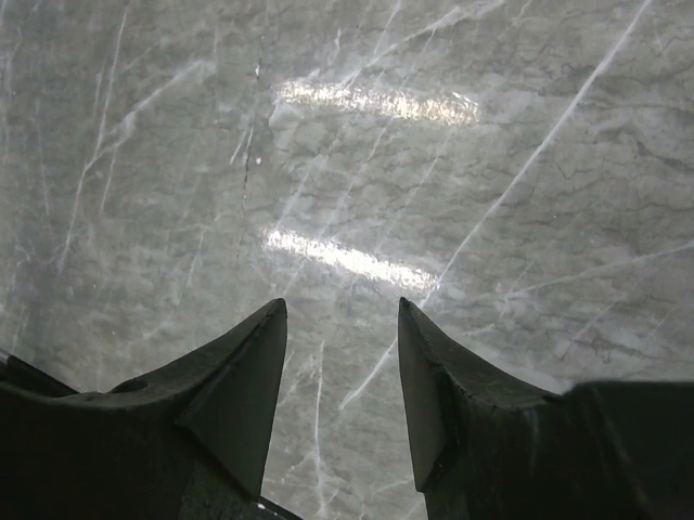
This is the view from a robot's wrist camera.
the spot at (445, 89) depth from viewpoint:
9 inches.
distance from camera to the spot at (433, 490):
3 inches.
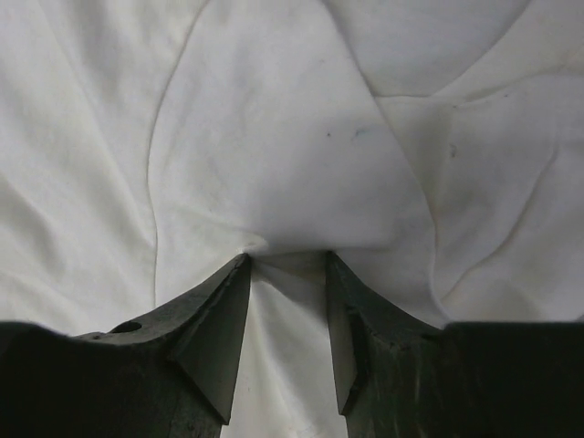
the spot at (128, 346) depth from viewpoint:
2 inches.
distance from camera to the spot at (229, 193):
6 inches.
